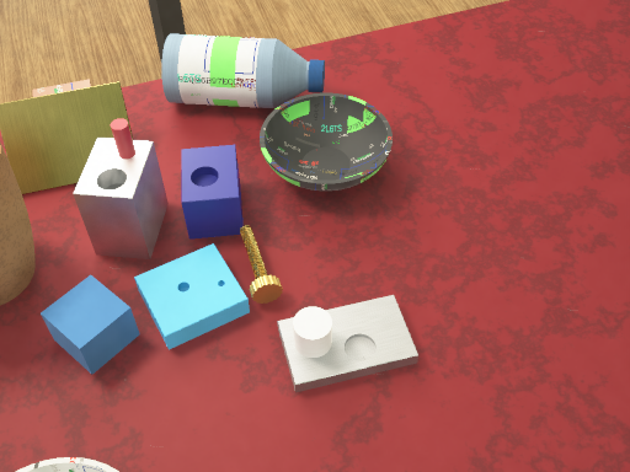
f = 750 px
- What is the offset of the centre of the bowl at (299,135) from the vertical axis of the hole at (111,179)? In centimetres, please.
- 18.2cm
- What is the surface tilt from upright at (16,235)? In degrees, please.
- 5°
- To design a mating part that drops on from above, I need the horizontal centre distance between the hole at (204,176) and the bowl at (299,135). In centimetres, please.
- 11.2cm
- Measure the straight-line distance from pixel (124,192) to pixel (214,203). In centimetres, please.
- 7.1cm
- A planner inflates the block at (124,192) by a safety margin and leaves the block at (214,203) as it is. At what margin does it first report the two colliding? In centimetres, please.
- 1.8cm
